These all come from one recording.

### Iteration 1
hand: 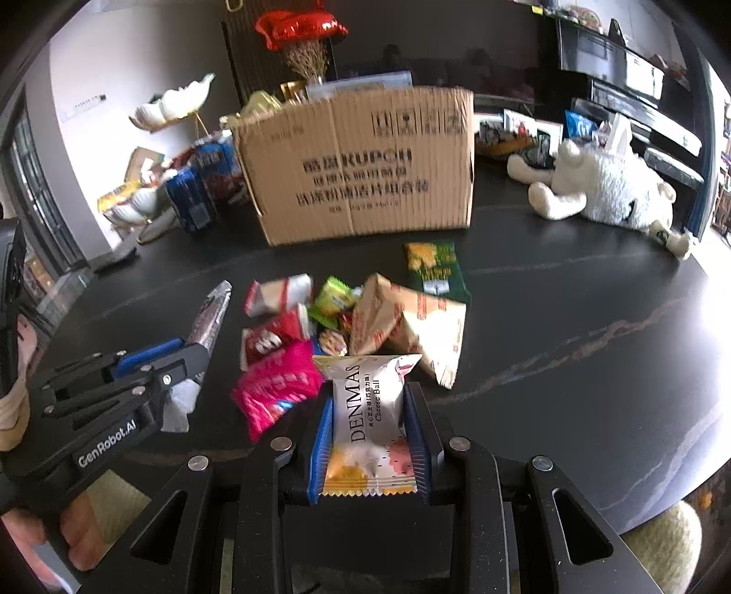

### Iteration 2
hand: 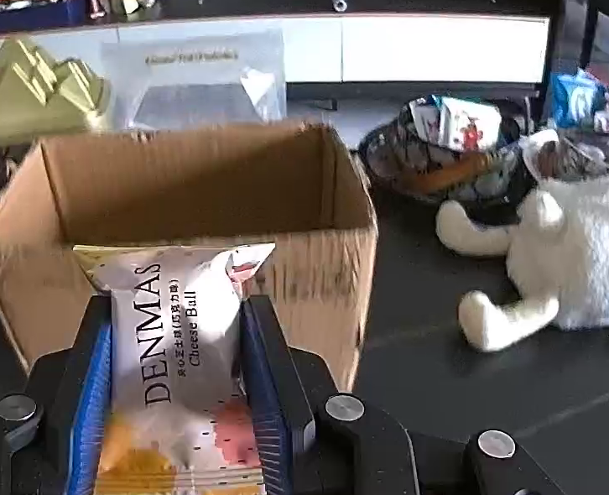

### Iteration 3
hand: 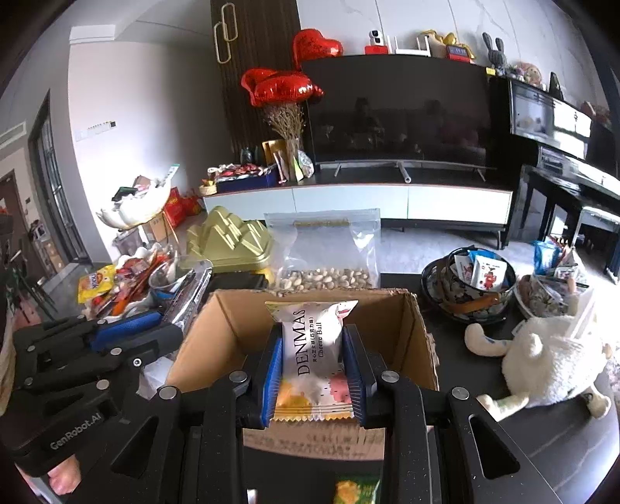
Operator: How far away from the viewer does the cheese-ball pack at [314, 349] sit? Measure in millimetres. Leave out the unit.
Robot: 108
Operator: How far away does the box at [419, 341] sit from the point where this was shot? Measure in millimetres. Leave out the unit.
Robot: 200
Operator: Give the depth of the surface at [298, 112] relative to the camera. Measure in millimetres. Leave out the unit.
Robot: 1237
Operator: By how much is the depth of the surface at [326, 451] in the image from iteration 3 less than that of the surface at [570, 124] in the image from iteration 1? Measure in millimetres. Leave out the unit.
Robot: 184
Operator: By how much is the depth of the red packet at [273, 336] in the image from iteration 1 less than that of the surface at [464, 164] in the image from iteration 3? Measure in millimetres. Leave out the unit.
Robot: 1009
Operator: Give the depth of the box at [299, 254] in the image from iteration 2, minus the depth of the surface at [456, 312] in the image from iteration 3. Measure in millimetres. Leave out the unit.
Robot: -75
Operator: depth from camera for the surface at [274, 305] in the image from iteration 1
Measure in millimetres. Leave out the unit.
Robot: 241
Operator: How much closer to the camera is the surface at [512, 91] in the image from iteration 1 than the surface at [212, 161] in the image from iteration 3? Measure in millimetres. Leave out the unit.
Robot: 1806
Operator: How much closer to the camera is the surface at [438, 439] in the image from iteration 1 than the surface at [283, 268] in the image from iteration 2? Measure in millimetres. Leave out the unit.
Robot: 201
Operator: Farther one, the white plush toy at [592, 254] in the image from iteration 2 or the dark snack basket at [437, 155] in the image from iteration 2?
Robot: dark snack basket
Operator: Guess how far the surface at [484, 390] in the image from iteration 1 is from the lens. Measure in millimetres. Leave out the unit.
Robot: 172
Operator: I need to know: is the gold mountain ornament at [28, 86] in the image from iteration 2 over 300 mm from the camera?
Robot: Yes.
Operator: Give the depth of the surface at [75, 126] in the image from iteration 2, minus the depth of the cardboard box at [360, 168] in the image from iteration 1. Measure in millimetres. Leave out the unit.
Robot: 265
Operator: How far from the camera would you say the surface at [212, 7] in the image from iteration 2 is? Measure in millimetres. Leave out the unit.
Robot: 1373
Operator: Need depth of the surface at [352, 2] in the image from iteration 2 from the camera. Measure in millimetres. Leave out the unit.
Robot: 1383
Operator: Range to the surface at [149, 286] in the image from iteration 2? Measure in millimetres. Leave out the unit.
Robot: 107
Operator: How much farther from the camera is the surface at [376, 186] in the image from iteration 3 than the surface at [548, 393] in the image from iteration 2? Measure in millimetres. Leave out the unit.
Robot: 805
